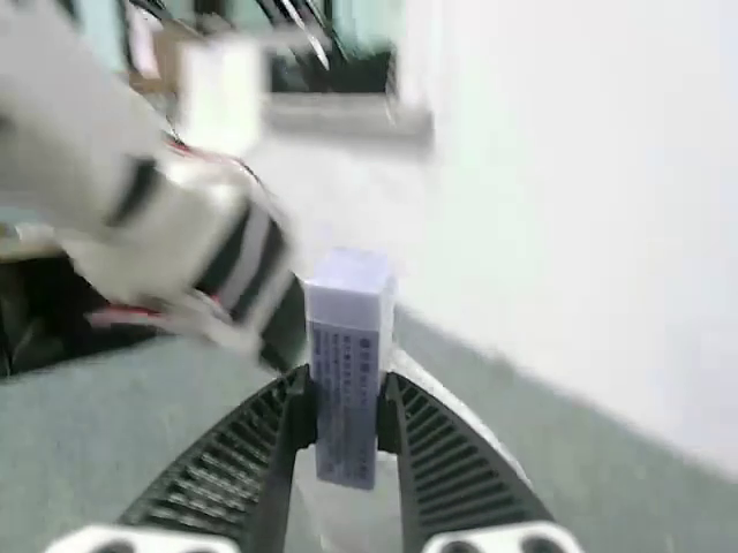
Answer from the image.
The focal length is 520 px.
Estimate the real-world distance between the surface at <575, 175> and the surface at <401, 104>.
A. 598 mm
B. 393 mm
C. 258 mm
C. 258 mm
Find which of the surface at <260, 456> and the surface at <488, 377> lies farther from the camera.
A. the surface at <488, 377>
B. the surface at <260, 456>
A. the surface at <488, 377>
depth of the surface at <575, 175>
A. 1565 mm
B. 1079 mm
C. 512 mm
D. 743 mm
C. 512 mm
Tell me the distance from the viewpoint to the surface at <61, 442>.
A. 464 mm
B. 190 mm
C. 297 mm
A. 464 mm
How far away from the viewer does the surface at <401, 104> sit?
A. 669 mm
B. 988 mm
A. 669 mm
Quick one: the surface at <427, 333> nearer the lens than the surface at <519, 152>?
A. Yes
B. No
B. No
Now find how far the surface at <519, 152> is from the surface at <61, 442>.
A. 265 mm
B. 134 mm
C. 524 mm
C. 524 mm
